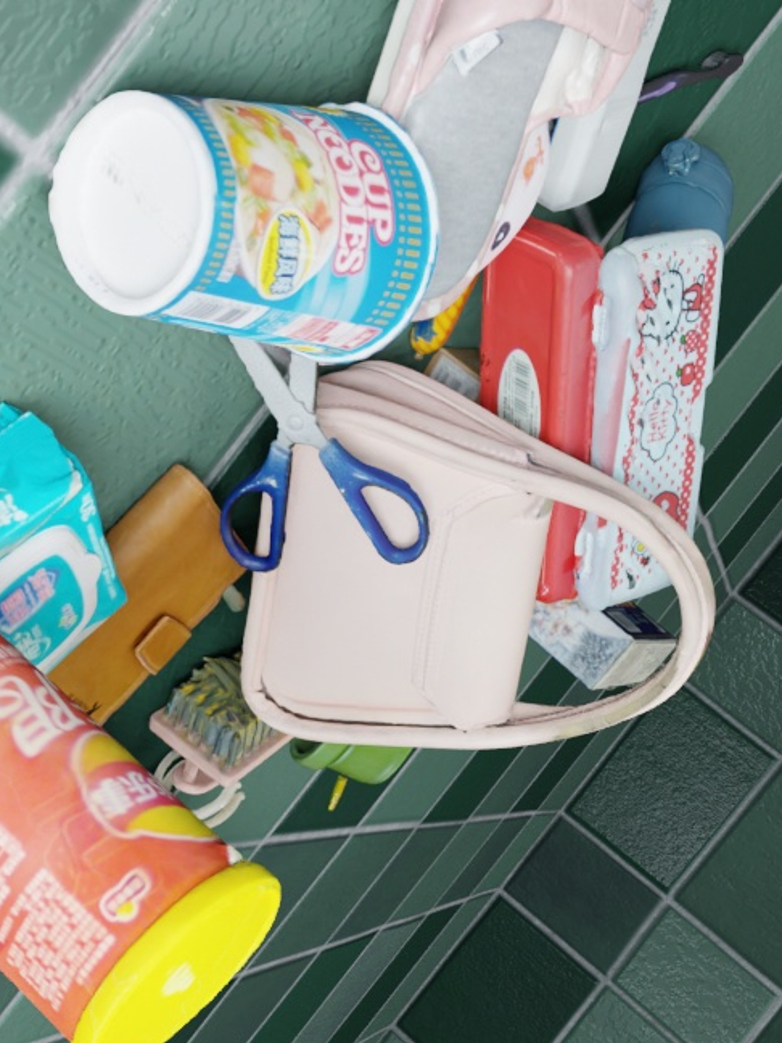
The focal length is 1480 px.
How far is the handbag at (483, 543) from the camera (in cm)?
75.4
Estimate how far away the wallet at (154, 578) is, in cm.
71.3
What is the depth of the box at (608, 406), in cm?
78.2
